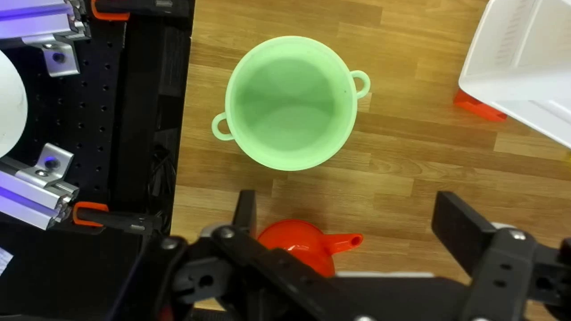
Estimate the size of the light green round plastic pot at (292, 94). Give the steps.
Real size ≈ 15.5 cm
Opposite edges: (264, 164), (318, 42)
Size in pixels = √((318 - 264)² + (164 - 42)²) = 133 px
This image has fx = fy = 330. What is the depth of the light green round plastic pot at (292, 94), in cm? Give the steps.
Distance from the camera = focal length · real size / size in pixels = 330 · 15.5 / 133 = 38.5 cm
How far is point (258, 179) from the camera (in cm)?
45.2
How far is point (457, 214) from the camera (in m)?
0.139
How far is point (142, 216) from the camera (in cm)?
40.7
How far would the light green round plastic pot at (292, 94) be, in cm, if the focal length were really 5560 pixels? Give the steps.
Distance from the camera = focal length · real size / size in pixels = 5560 · 15.5 / 133 = 648.0 cm
